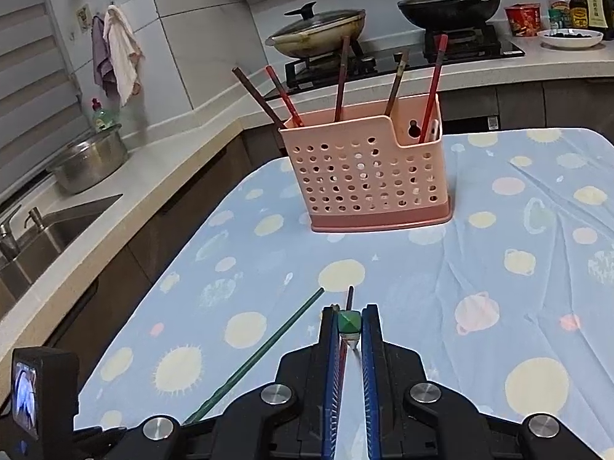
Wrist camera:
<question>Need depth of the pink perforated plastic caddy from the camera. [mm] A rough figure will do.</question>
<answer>440 millimetres</answer>
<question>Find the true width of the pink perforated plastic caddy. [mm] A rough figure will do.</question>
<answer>180 millimetres</answer>
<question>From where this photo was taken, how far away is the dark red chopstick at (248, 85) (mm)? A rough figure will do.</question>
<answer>394 millimetres</answer>
